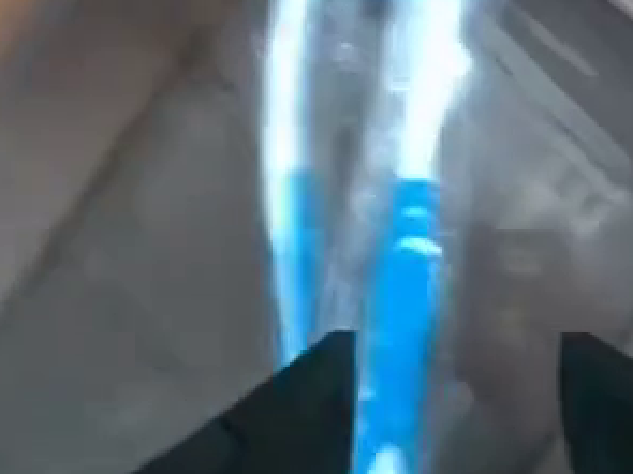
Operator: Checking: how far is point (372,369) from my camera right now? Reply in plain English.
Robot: The depth of point (372,369) is 11.7 centimetres.
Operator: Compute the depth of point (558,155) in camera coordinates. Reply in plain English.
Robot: The camera is separated from point (558,155) by 15.3 centimetres.
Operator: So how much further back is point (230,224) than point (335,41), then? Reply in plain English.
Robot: The range offset of point (230,224) beyond point (335,41) is 3.4 centimetres.
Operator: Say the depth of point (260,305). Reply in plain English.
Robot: Point (260,305) has a depth from the camera of 15.9 centimetres.
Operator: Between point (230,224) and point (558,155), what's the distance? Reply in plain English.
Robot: The segment joining point (230,224) and point (558,155) has a length of 7.5 centimetres.
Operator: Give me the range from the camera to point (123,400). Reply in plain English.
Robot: The camera sees point (123,400) at a depth of 16.1 centimetres.
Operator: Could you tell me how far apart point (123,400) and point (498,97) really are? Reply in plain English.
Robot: Straight-line distance, point (123,400) to point (498,97): 10.8 centimetres.
